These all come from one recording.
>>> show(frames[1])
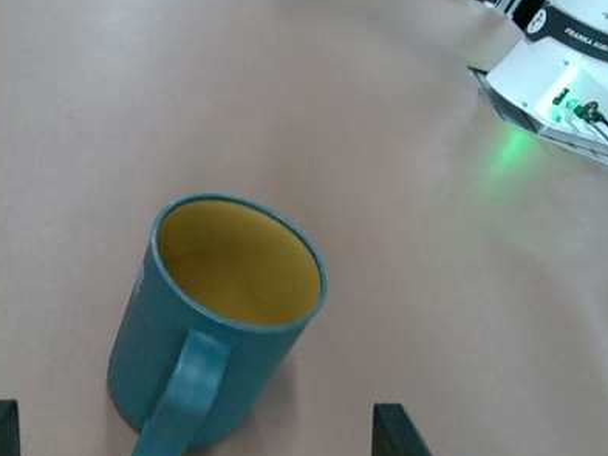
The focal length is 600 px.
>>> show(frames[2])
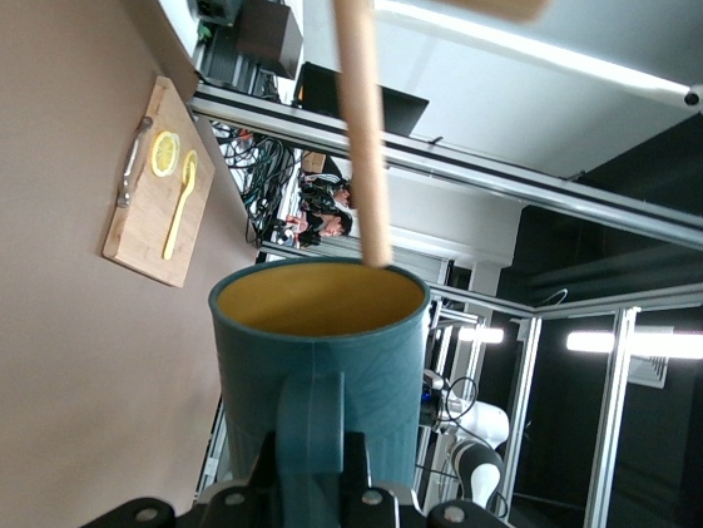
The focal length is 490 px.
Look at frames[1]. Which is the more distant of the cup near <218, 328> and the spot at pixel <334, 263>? The spot at pixel <334, 263> is deeper.
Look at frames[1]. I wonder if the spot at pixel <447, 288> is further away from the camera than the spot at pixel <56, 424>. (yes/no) yes
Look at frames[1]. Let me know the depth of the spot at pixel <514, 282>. About 53.1cm.
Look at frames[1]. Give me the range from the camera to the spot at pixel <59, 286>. About 31.9cm from the camera.
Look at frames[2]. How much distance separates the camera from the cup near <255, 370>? Looks like 15.0cm.
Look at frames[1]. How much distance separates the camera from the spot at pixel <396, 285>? Depth: 45.5cm.
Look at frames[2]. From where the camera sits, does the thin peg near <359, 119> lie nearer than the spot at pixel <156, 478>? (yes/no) yes
